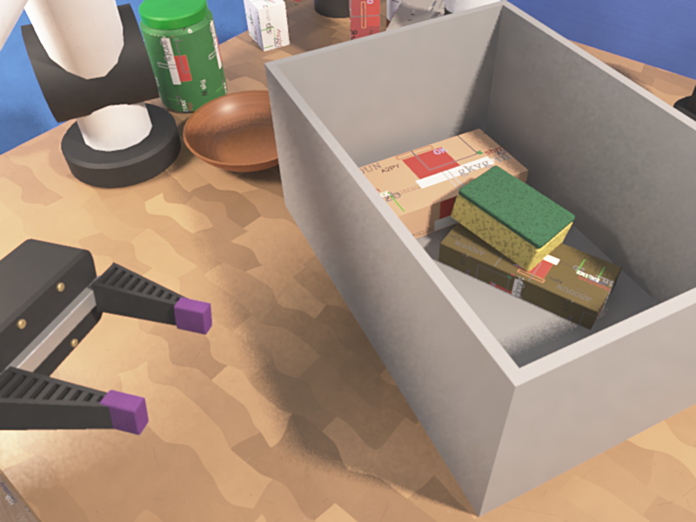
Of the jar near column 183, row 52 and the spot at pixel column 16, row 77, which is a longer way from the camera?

spot at pixel column 16, row 77

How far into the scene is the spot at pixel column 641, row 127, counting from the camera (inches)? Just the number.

20.4

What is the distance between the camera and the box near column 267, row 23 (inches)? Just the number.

35.6

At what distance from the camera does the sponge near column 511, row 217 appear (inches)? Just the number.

22.1

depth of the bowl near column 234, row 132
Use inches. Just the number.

30.8

